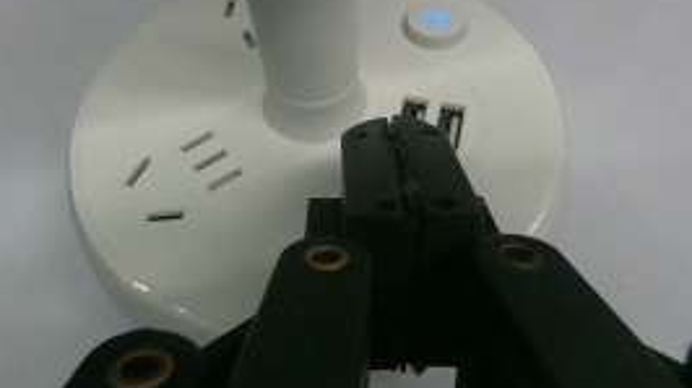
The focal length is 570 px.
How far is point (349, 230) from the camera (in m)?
0.077
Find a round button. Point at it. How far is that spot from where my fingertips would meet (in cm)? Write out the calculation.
Where the fingertips would meet: pixel (383, 186), depth: about 11.4 cm
Round button: pixel (438, 24), depth: about 14.5 cm
Ahead = object depth - fingertip depth = 14.5 - 11.4 = 3.1 cm
Right of the fingertips: about 1.7 cm
Down from the fingertips: about -3.9 cm
Straight-line distance = sqrt(ahead^2 + right^2 + down^2) = sqrt(3.1^2 + 1.7^2 + (-3.9)^2) = 5.3 cm
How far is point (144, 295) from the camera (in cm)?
10.9
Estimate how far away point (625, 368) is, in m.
0.054
